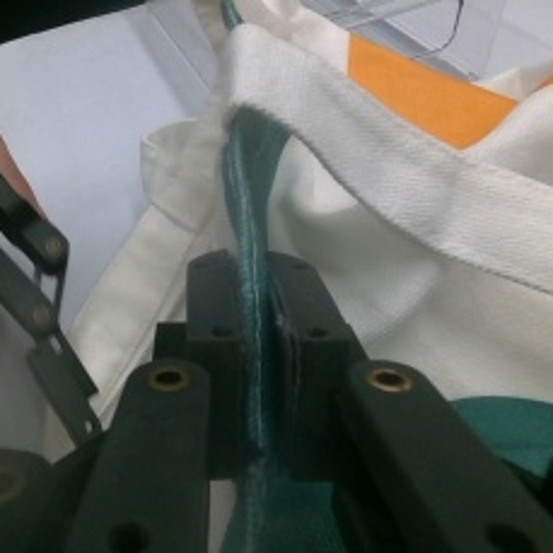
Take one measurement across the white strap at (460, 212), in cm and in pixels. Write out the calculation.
Real size ≈ 1.8 cm
Endpoints: (441, 252), (485, 164)
Size in pixels = √((485 − 441)² + (252 − 164)²) = 98 px
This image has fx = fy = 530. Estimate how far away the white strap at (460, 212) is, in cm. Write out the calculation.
Depth = focal length × real size ÷ size in pixels = 530 × 1.8 ÷ 98 = 9.7 cm
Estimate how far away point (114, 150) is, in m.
0.34
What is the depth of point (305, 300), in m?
0.09
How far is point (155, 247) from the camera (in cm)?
25.7
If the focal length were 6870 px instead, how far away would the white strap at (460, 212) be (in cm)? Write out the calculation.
Depth = focal length × real size ÷ size in pixels = 6870 × 1.8 ÷ 98 = 126.2 cm
